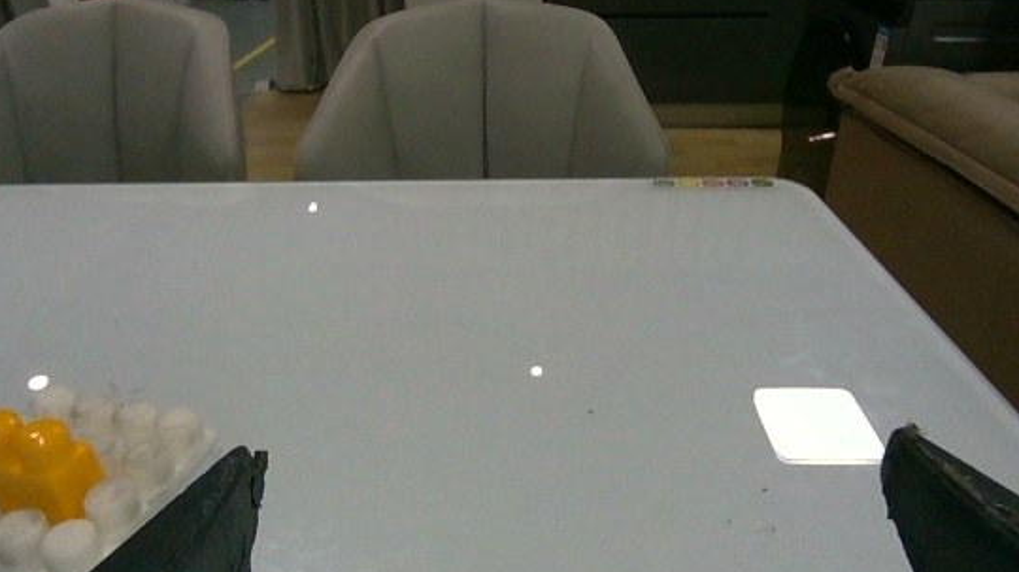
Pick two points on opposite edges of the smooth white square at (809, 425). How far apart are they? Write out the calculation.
Physical span ≈ 7.3 cm
Endpoints: (763, 425), (870, 425)
Span in the image = 870 − 763 = 107 px
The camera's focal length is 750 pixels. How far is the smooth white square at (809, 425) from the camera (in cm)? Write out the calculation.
Distance = focal length × physical span ÷ span in the image = 750 × 7.3 ÷ 107 = 51.2 cm
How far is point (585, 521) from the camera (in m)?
0.436
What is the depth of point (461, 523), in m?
0.436
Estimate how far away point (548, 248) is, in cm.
74.3
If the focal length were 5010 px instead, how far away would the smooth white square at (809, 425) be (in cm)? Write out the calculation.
Distance = focal length × physical span ÷ span in the image = 5010 × 7.3 ÷ 107 = 341.8 cm
